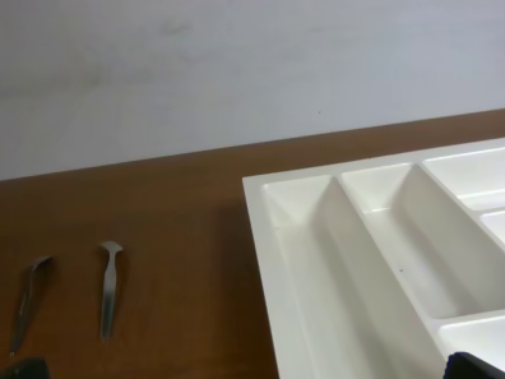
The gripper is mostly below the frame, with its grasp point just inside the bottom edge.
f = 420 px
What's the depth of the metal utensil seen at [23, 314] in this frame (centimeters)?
36.0

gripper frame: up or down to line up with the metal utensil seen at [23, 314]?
down

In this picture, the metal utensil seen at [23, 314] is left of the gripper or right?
left

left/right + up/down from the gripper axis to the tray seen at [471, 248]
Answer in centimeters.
18.0 right, then 8.8 down

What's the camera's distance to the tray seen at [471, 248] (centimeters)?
33.5

